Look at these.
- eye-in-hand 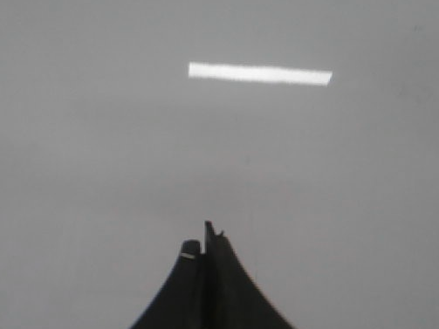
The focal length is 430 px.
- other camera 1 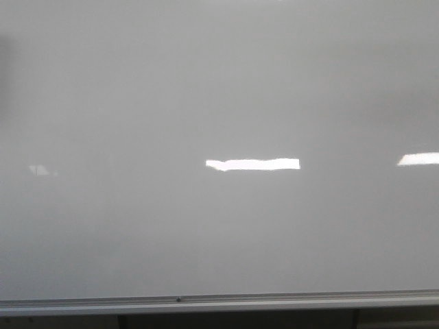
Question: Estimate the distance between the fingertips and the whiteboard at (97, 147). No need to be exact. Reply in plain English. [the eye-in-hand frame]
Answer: The distance separating the whiteboard at (97, 147) from the fingertips is 29 cm.

